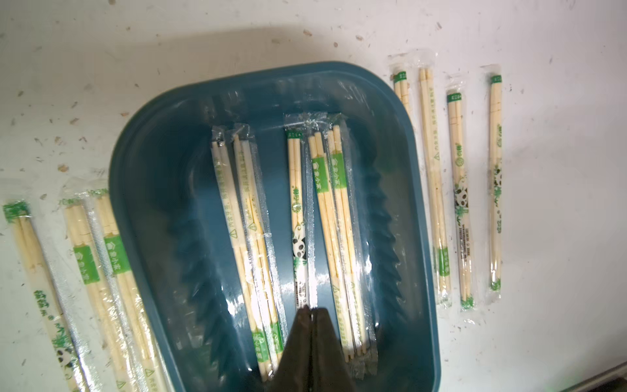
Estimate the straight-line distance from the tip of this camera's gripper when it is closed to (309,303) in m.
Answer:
0.11

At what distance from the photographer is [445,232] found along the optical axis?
213 mm

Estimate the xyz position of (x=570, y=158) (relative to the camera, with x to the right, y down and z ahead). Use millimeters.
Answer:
(269, -35, 228)

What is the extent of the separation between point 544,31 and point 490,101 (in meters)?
0.08

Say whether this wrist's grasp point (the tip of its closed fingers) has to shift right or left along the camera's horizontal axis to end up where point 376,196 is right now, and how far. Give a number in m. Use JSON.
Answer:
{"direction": "right", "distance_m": 0.054}

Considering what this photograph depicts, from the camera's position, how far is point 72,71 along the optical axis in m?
0.15

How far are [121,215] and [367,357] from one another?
22.3 centimetres

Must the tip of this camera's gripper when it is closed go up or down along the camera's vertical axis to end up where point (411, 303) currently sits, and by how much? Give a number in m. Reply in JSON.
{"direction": "down", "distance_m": 0.028}

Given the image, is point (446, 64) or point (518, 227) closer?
point (446, 64)

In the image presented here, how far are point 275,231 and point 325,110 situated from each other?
3.95 inches

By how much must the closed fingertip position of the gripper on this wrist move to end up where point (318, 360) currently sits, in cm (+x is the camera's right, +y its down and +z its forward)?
(0.2, -0.4, -3.0)

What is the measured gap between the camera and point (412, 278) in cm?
16.2

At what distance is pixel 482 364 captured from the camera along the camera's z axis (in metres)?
0.25

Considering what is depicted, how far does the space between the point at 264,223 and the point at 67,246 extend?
145 millimetres

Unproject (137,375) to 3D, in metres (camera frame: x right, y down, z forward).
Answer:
(-0.146, 0.141, 0.181)

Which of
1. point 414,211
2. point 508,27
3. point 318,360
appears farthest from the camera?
point 508,27

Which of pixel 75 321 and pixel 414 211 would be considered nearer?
pixel 414 211

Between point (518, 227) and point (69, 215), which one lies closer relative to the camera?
point (69, 215)

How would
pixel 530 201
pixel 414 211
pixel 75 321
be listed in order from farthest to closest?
pixel 530 201, pixel 75 321, pixel 414 211

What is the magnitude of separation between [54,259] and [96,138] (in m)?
0.09

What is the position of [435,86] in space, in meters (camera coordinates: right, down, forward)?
(0.108, -0.089, 0.192)

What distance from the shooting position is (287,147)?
17.7 centimetres

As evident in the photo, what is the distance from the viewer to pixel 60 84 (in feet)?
0.49

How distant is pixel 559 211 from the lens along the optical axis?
0.24 meters

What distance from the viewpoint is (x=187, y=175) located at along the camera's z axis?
0.523ft

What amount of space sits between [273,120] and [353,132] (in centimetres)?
6.5

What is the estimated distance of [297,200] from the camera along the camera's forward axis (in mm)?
182
